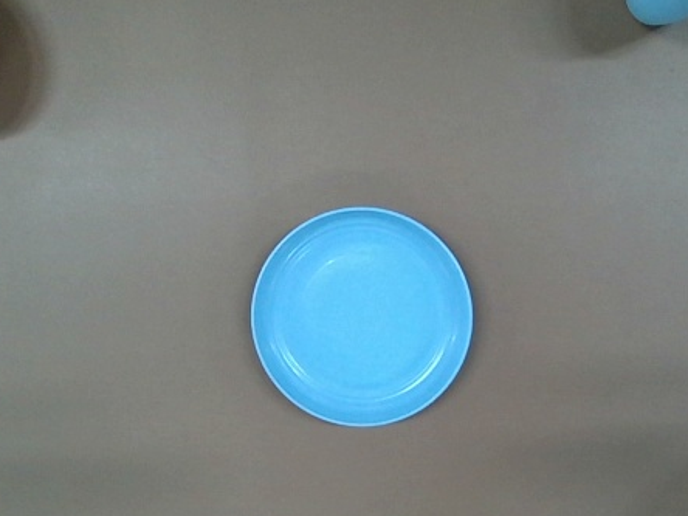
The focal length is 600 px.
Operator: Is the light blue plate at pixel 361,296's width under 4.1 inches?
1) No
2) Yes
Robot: 1
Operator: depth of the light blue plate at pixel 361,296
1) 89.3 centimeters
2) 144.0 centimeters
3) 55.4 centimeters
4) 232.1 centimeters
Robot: 3
